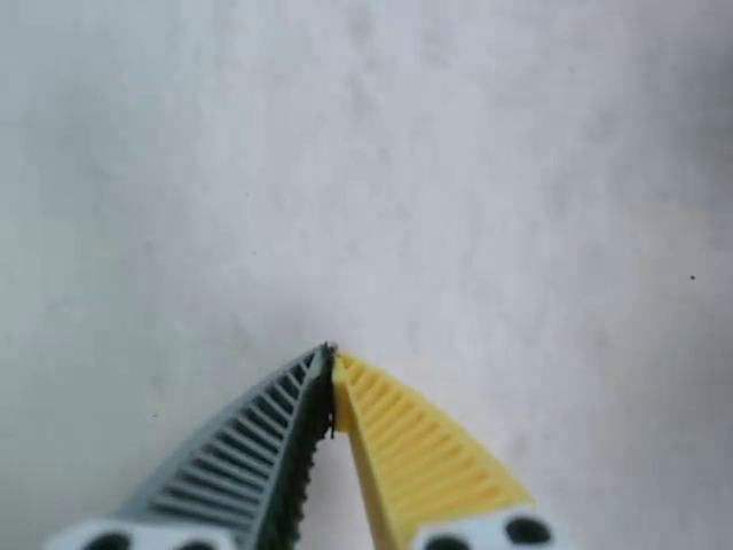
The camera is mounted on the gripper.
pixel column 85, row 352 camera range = 6.4 inches
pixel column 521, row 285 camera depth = 5.9 inches
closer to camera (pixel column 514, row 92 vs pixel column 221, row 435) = pixel column 221, row 435
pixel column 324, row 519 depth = 5.6 inches
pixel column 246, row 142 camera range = 6.7 inches
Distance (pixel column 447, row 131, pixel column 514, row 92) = 0.9 inches
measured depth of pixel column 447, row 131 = 6.4 inches
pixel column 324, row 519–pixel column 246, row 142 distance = 4.6 inches
